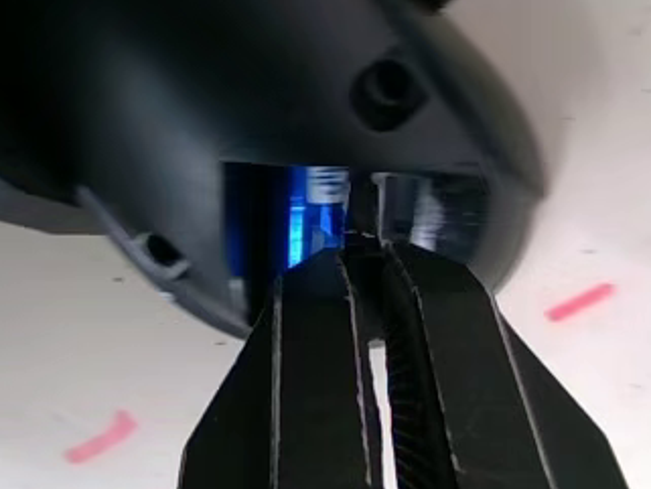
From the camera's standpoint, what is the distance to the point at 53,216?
0.121 metres

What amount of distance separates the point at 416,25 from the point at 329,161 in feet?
0.066

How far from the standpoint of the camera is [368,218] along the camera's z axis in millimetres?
114

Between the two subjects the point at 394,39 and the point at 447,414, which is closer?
the point at 447,414

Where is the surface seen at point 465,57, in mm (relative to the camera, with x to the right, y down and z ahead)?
(17, -23, 100)

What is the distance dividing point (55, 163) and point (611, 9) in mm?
87

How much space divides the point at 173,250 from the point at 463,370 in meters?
0.062

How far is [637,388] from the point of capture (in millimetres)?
149

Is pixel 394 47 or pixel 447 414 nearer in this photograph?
pixel 447 414

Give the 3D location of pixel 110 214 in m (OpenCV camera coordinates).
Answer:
(-0.032, -0.005, 0.117)

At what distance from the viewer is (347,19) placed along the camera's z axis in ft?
0.301

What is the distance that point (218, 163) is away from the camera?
4.17 inches

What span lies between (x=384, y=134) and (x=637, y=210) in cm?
5.8

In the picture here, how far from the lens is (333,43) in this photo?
0.093 meters

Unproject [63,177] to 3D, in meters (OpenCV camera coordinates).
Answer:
(-0.039, -0.010, 0.118)

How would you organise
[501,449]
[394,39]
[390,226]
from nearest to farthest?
1. [501,449]
2. [394,39]
3. [390,226]

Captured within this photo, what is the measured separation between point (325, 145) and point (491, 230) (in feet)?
0.096

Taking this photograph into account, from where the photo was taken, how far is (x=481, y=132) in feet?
0.324

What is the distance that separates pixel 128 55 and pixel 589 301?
90mm

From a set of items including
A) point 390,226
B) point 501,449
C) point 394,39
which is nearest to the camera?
point 501,449

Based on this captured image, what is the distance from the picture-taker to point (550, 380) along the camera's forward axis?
7.2 centimetres

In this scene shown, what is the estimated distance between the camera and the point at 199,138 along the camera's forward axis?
105mm
